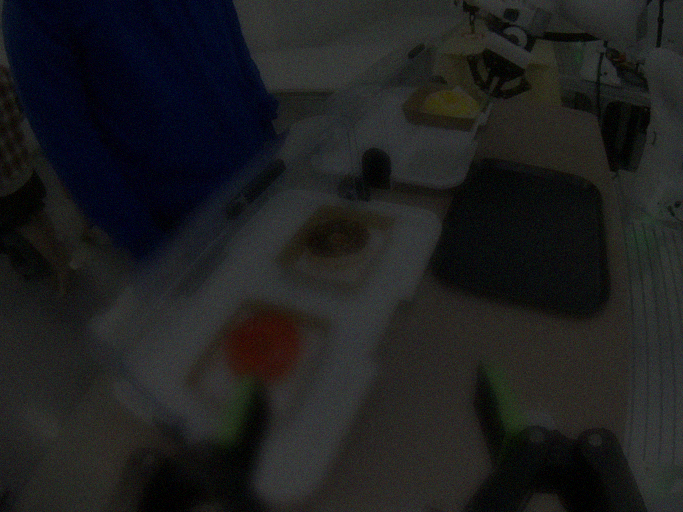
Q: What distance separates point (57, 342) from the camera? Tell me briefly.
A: The camera sees point (57, 342) at a depth of 1831mm.
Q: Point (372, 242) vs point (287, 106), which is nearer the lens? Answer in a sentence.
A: Of point (287, 106) and point (372, 242), the one nearer the lens is point (372, 242).
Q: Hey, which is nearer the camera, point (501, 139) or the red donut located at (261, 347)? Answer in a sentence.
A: Measured from the camera, the closer of point (501, 139) and the red donut located at (261, 347) is the red donut located at (261, 347).
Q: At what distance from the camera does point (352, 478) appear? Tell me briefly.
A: Looking through the camera, point (352, 478) is about 347mm away.
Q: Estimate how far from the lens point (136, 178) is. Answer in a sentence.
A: Judging by eye, point (136, 178) is 604mm from the camera.
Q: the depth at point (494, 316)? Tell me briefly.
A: The camera is separated from point (494, 316) by 463mm.
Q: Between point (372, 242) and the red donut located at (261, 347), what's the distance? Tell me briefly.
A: Point (372, 242) and the red donut located at (261, 347) are 229mm apart.
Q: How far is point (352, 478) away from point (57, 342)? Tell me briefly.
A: The Euclidean distance from point (352, 478) to point (57, 342) measures 2274mm.
